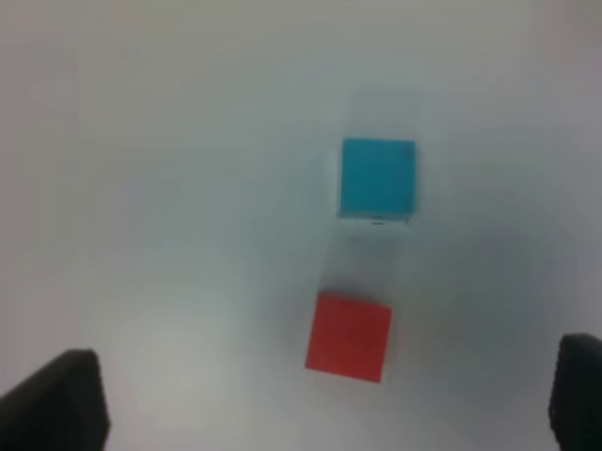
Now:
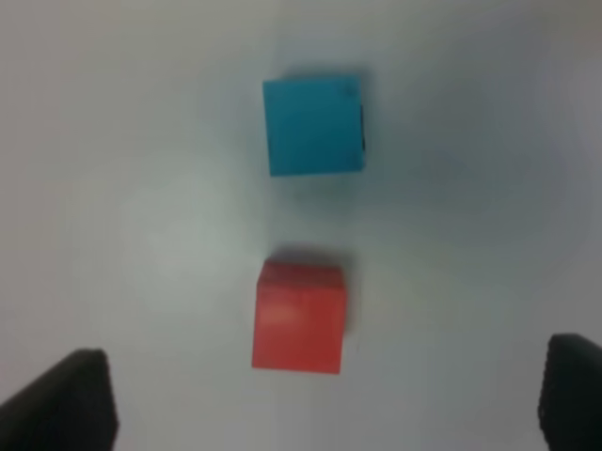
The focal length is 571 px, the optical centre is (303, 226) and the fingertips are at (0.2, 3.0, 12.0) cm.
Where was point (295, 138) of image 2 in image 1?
[362, 182]
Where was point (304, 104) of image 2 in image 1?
[371, 158]
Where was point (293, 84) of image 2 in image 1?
[364, 142]
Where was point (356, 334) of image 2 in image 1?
[396, 358]
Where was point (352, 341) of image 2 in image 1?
[392, 364]
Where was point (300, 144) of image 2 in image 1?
[366, 187]
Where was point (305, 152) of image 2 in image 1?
[369, 194]
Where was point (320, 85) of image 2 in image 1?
[385, 145]
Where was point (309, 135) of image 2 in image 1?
[374, 181]
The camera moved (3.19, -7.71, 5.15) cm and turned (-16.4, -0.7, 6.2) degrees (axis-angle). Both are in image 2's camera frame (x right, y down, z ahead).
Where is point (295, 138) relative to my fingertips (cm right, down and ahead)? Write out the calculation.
Match in image 1: (362, 182)
Lens distortion: small
Without the rotation = (362, 182) rotated by (16.4, 0.7, -6.2) degrees = (359, 2)
Shift in y = 2 - 138 = -136 px
Pixels from centre = 2 - 226 = -224 px
Depth = (focal length * move down - pixels from centre * move ahead) / shift = (571 * (-7.71) - (-224) * 5.15) / (-136) = (-4402.41 - (-1153.6)) / (-136) = -3248.81 / (-136) = 23.9 cm
Right of the camera = (x - centre x) * depth / focal length = (295 - 303) * 23.9 / 571 = -0.3 cm
Down from the camera = (y - centre y) * depth / focal length = (138 - 226) * 23.9 / 571 = -3.7 cm
From the fingertips = (right, down, depth) - fingertips = (-0.3, -3.7, 23.9) - (0.2, 3.0, 12.0) = (-0.5, -6.7, 11.9) cm
Is that point where the fingertips would close? no
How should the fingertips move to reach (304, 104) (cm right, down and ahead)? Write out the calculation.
Match in image 1: (371, 158)
Lens distortion: small
Without the rotation = (371, 158) rotated by (16.4, 0.7, -6.2) degrees = (366, -27)
Shift in y = -27 - 104 = -131 px
Pixels from centre = -27 - 226 = -253 px
Depth = (focal length * move down - pixels from centre * move ahead) / shift = (571 * (-7.71) - (-253) * 5.15) / (-131) = (-4402.41 - (-1302.95)) / (-131) = -3099.46 / (-131) = 23.7 cm
Right of the camera = (x - centre x) * depth / focal length = (304 - 303) * 23.7 / 571 = 0.0 cm
Down from the camera = (y - centre y) * depth / focal length = (104 - 226) * 23.7 / 571 = -5.1 cm
From the fingertips = (right, down, depth) - fingertips = (0.0, -5.1, 23.7) - (0.2, 3.0, 12.0) = (-0.2, -8.1, 11.7) cm
Is that point where the fingertips would close? no
